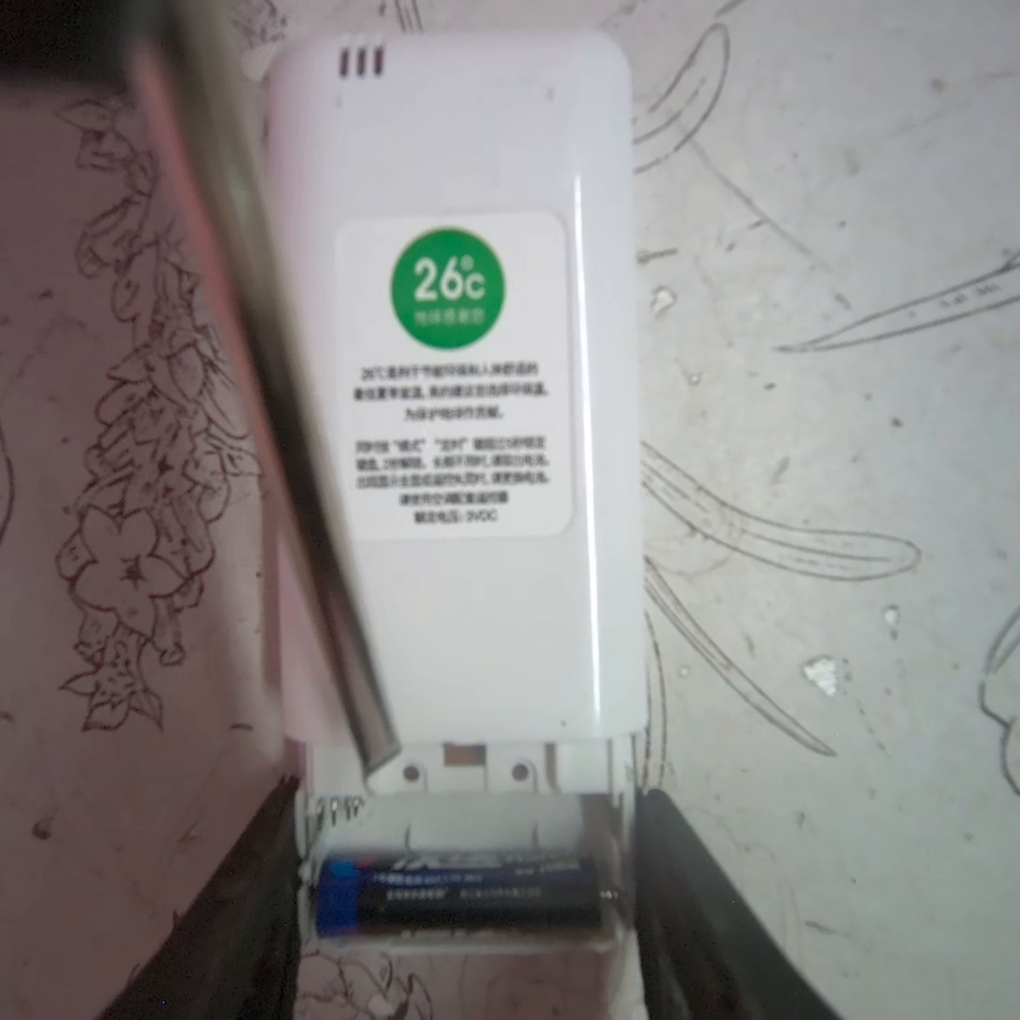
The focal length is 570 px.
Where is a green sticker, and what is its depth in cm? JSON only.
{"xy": [445, 274], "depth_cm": 7.9}
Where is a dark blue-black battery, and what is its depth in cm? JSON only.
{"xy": [440, 890], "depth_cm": 8.6}
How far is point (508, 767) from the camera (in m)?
0.084
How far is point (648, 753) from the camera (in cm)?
9.7
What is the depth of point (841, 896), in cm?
9.6
